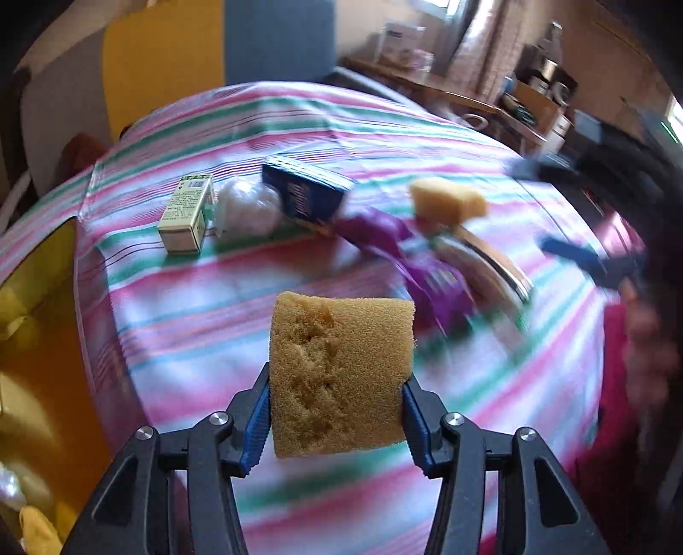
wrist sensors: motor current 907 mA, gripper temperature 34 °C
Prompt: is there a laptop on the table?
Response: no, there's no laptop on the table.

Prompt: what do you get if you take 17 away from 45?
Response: 28

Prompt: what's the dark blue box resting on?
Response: it's resting on the striped tablecloth.

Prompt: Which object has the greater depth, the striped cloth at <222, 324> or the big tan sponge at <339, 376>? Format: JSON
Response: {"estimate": "striped cloth"}

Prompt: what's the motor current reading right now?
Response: the motor current is 907 mA.

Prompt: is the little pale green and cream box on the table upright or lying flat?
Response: upright

